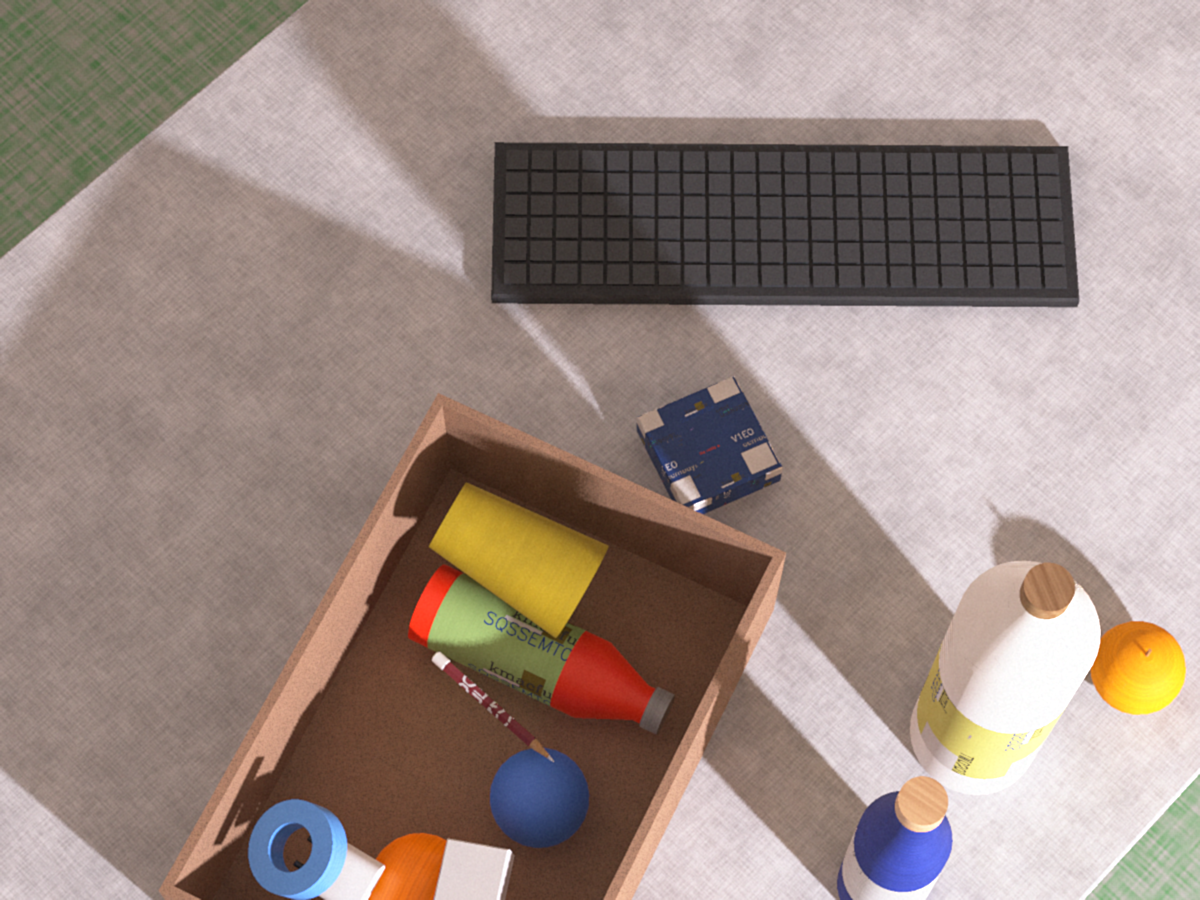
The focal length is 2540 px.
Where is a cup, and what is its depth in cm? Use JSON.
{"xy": [519, 555], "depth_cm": 168.1}
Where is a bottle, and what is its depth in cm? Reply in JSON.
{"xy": [898, 845], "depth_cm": 155.6}
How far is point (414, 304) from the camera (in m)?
1.884
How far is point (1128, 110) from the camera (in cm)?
194.9
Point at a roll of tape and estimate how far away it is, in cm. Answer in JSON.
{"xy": [275, 837], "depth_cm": 163.5}
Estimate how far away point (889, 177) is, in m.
1.907
